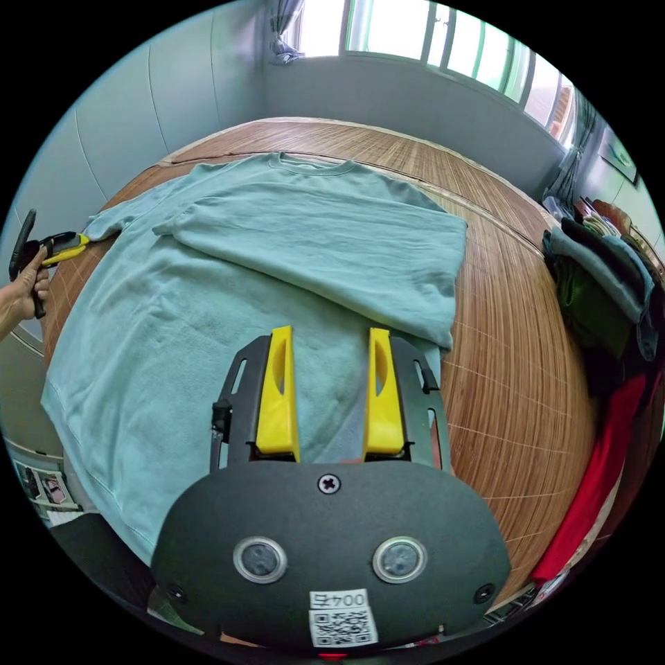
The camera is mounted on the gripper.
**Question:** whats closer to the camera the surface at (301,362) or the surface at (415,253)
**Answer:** surface at (301,362)

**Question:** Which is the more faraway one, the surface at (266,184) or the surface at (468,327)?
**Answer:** surface at (266,184)

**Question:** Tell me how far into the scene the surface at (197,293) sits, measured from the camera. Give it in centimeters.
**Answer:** 17.6

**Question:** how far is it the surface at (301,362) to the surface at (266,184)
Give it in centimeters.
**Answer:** 29.3

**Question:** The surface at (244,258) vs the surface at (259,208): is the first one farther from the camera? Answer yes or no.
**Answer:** No

